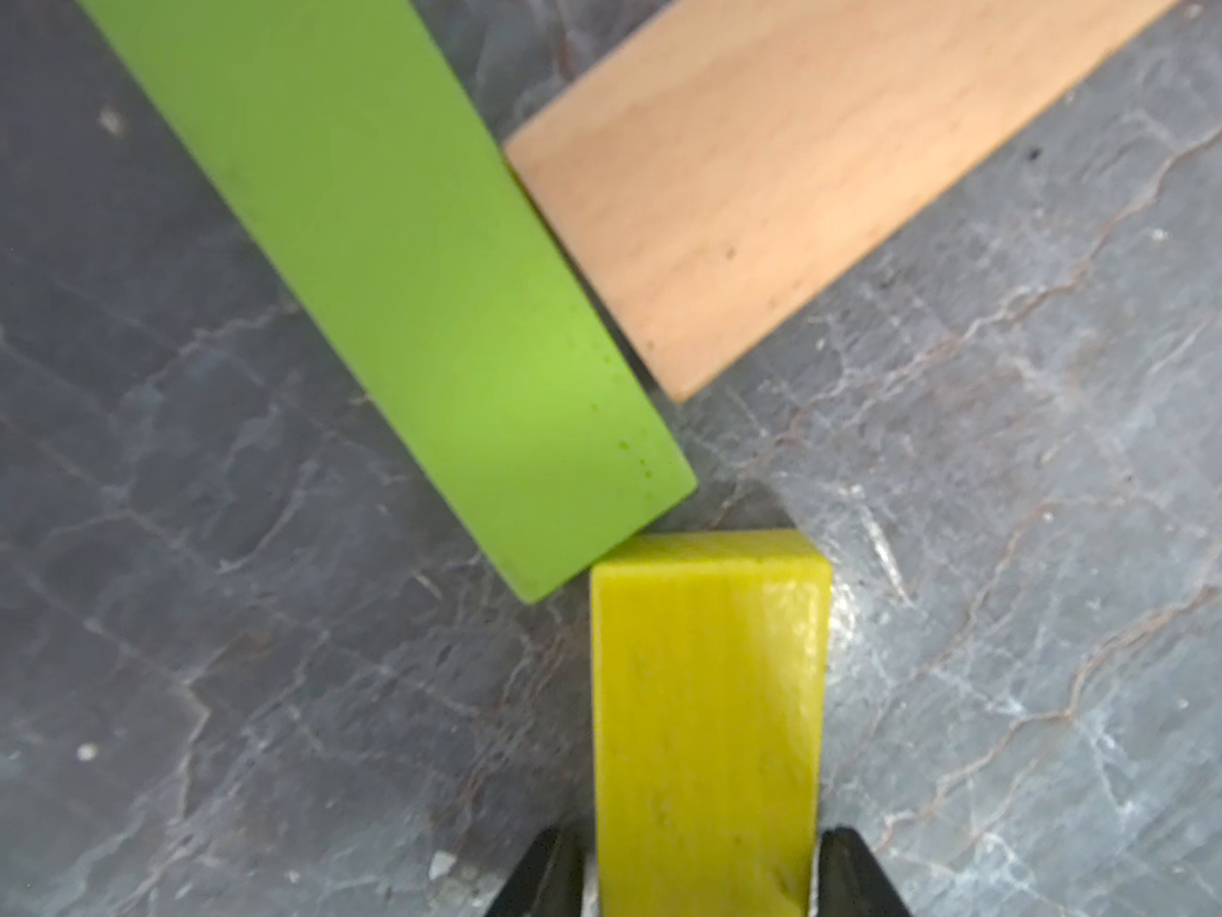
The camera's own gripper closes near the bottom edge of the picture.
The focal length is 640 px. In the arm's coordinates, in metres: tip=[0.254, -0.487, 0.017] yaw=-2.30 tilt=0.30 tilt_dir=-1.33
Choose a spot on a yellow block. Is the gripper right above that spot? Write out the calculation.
Yellow block: at (705, 741)
Going straight down, the gripper lands at: (692, 864)
Offset right in the image ≈ -0.001 m
Offset up in the image ≈ 0.026 m
Image right, in the arm's axes = (cos(yaw), sin(yaw)) = (cos(-2.30), sin(-2.30)) = (-0.666, -0.746)
Image up, in the arm's axes = (-sin(yaw), cos(yaw)) = (0.746, -0.666)
Move = offset right × image right + offset up × image up = -0.001 × (-0.666, -0.746) + 0.026 × (0.746, -0.666) = (0.020, -0.017) m
New position = tip + move = (0.254, -0.487) + (0.020, -0.017) = (0.274, -0.504) m
Length of the move = √(0.020² + (-0.017)²) = 0.026 m
Lined up (within 0.02 m)? 0.026 ≥ 0.02, so no
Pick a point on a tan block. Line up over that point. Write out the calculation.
Tan block: at (758, 171)
Going straight down, the gripper lands at: (692, 864)
Offset right in the image ≈ 0.006 m
Offset up in the image ≈ 0.087 m
Image right, in the arm's axes = (cos(yaw), sin(yaw)) = (cos(-2.30), sin(-2.30)) = (-0.666, -0.746)
Image up, in the arm's axes = (-sin(yaw), cos(yaw)) = (0.746, -0.666)
Move = offset right × image right + offset up × image up = 0.006 × (-0.666, -0.746) + 0.087 × (0.746, -0.666) = (0.061, -0.062) m
New position = tip + move = (0.254, -0.487) + (0.061, -0.062) = (0.315, -0.549) m
Length of the move = √(0.061² + (-0.062)²) = 0.087 m
Lined up to begin with (within 0.02 m)? 0.087 ≥ 0.02, so no
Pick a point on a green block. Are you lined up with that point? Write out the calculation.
Green block: at (399, 241)
Going straight down, the gripper lands at: (692, 864)
Offset right in the image ≈ -0.031 m
Offset up in the image ≈ 0.080 m
Image right, in the arm's axes = (cos(yaw), sin(yaw)) = (cos(-2.30), sin(-2.30)) = (-0.666, -0.746)
Image up, in the arm's axes = (-sin(yaw), cos(yaw)) = (0.746, -0.666)
Move = offset right × image right + offset up × image up = -0.031 × (-0.666, -0.746) + 0.080 × (0.746, -0.666) = (0.080, -0.030) m
New position = tip + move = (0.254, -0.487) + (0.080, -0.030) = (0.334, -0.517) m
Length of the move = √(0.080² + (-0.030)²) = 0.085 m
Lined up (within 0.02 m)? 0.085 ≥ 0.02, so no
